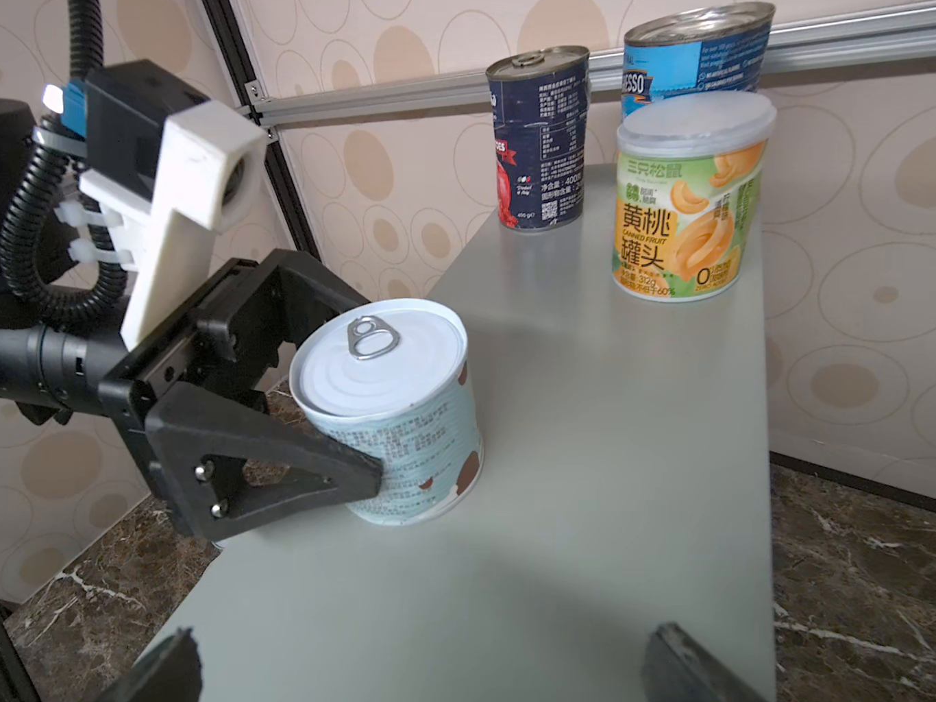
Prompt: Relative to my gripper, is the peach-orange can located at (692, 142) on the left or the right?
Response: right

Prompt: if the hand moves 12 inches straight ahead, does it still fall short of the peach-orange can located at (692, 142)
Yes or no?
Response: no

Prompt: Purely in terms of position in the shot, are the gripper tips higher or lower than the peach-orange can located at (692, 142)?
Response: lower

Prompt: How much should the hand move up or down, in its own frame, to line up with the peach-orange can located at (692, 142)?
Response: 3.5 inches up

